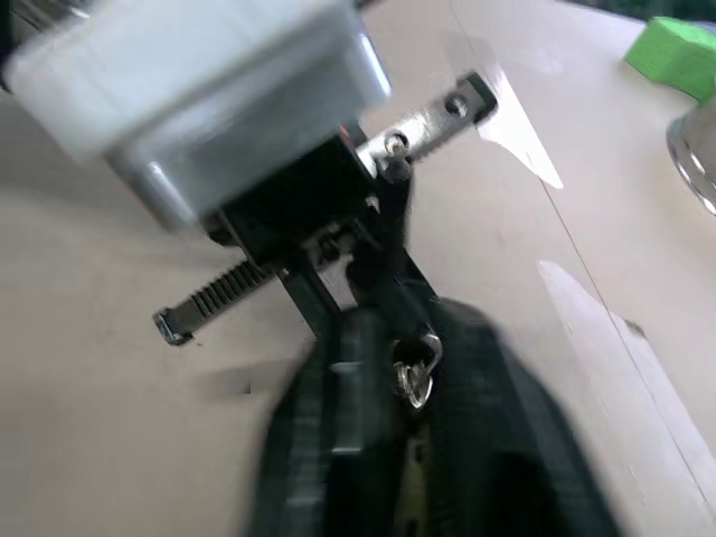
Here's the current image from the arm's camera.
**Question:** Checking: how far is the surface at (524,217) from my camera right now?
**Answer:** About 26.9 cm

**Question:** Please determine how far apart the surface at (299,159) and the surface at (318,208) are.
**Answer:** About 1.3 cm

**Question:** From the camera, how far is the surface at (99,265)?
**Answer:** About 17.6 cm

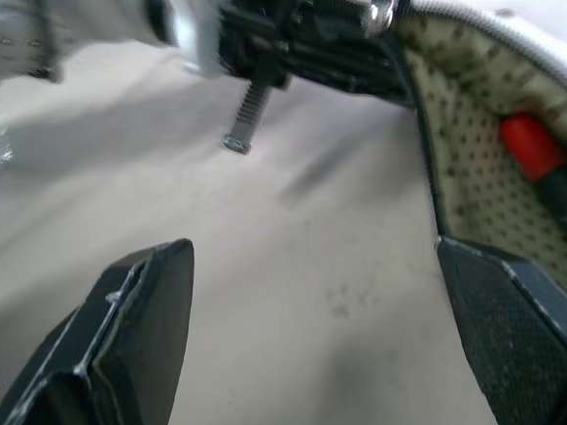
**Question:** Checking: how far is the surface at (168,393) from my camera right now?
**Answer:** About 7.6 cm

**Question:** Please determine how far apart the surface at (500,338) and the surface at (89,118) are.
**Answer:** About 28.8 cm

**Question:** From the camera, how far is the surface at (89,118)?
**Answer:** About 27.5 cm

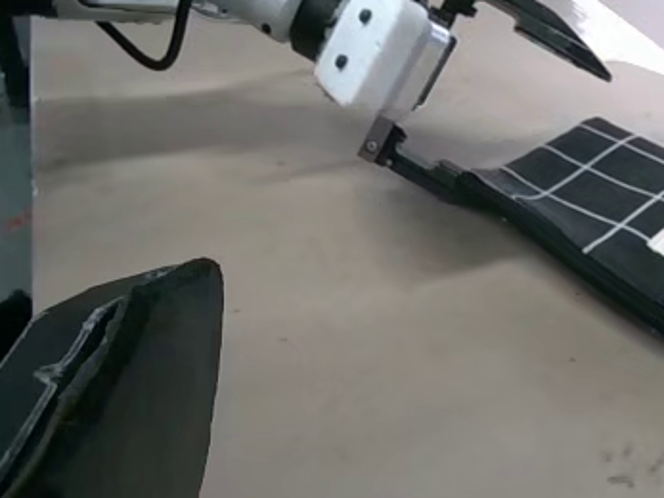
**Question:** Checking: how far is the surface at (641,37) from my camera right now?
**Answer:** About 49.6 cm

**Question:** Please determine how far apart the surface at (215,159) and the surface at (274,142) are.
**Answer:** About 3.1 cm

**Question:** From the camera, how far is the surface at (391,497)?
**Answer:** About 23.3 cm

